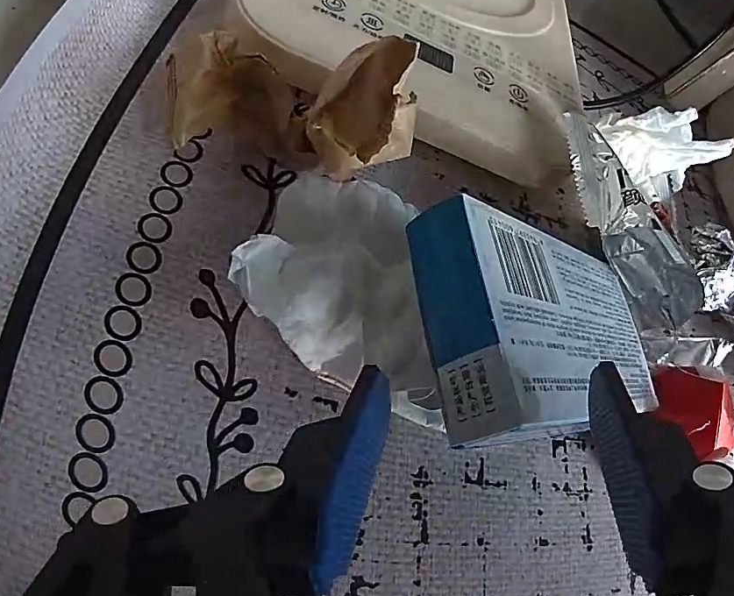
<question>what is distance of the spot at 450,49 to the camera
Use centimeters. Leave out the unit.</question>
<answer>21.3</answer>
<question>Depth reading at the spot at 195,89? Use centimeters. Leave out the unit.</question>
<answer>15.9</answer>
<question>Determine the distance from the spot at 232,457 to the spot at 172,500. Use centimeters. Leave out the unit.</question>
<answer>2.1</answer>
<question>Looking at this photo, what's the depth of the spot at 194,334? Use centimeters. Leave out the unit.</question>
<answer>15.2</answer>
